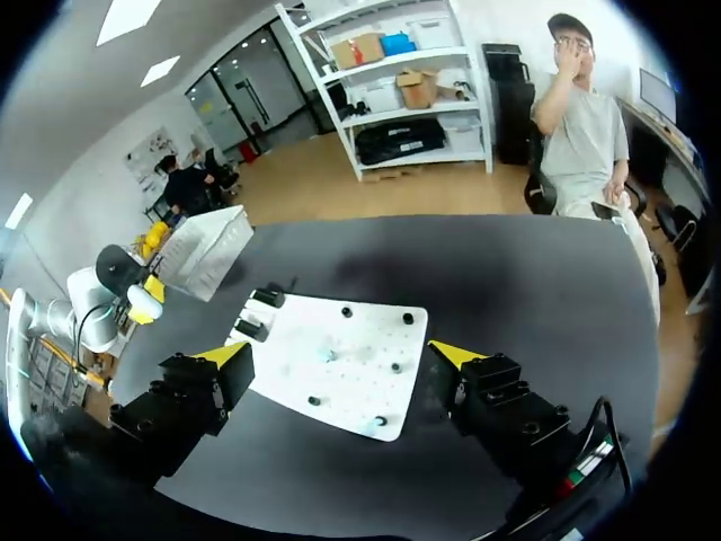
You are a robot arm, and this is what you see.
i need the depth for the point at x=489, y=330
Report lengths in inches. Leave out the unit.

9.0

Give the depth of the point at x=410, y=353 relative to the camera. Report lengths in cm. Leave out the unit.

24.4

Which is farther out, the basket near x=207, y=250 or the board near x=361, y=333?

basket

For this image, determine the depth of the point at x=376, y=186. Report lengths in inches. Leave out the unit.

75.4

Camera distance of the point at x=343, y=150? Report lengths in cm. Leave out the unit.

272.9

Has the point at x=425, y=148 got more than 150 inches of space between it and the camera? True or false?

false

